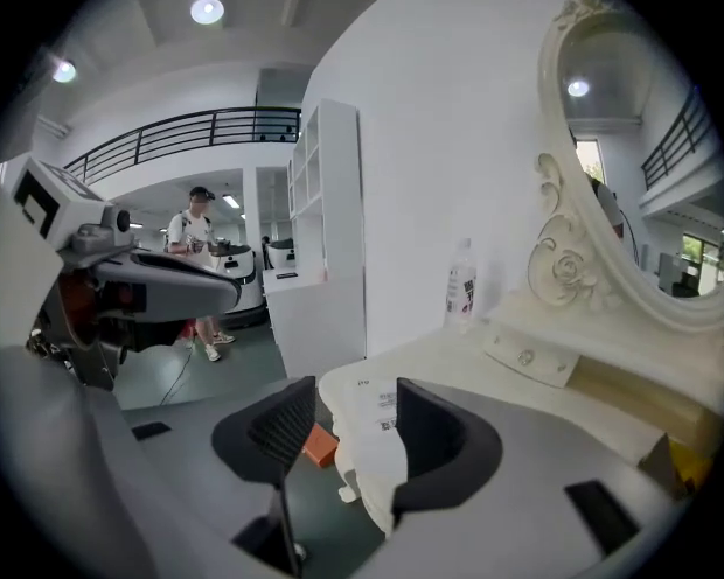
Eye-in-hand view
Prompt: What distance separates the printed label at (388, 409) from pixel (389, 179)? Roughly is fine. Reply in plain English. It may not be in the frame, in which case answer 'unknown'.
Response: It's about 883 millimetres.

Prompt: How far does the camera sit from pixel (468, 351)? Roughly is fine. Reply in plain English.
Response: Maybe 324 millimetres.

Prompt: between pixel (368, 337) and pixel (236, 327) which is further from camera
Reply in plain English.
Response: pixel (236, 327)

